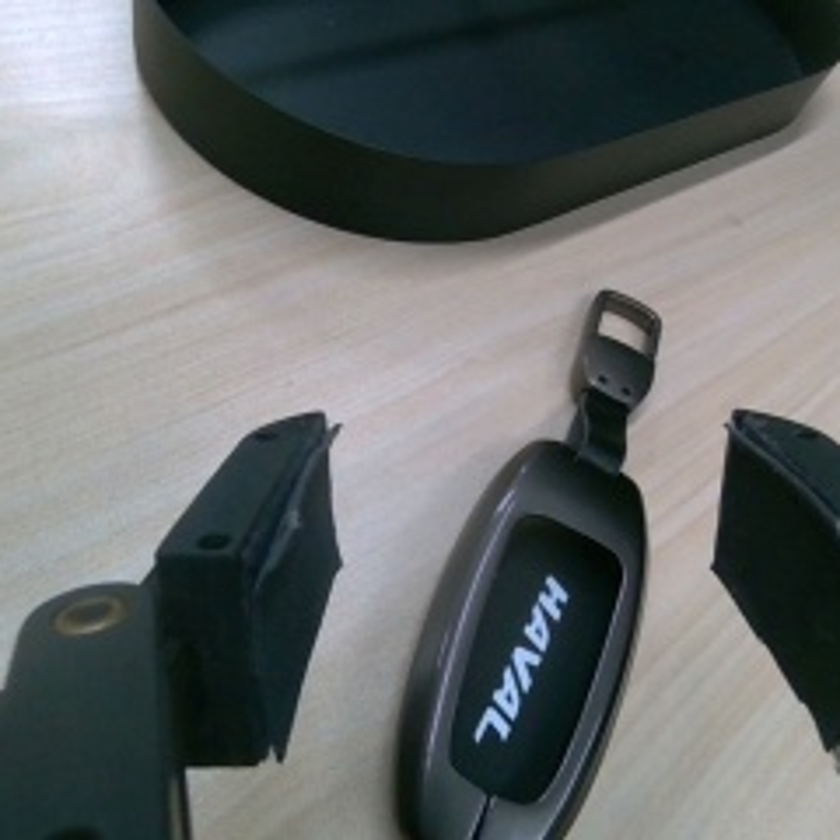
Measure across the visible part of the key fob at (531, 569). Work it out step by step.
Physical span ≈ 3.9 cm
Endpoints: (457, 548), (638, 600)
Span in pixels = √((638 − 457)² + (600 − 548)²) = 188 px
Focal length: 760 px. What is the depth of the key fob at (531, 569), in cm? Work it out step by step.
Depth = focal length × physical span ÷ span in pixels = 760 × 3.9 ÷ 188 = 15.8 cm
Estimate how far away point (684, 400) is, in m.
0.214
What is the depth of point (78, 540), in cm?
14.7
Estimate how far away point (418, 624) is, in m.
0.158
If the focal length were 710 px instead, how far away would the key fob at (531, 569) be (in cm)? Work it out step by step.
Depth = focal length × physical span ÷ span in pixels = 710 × 3.9 ÷ 188 = 14.7 cm
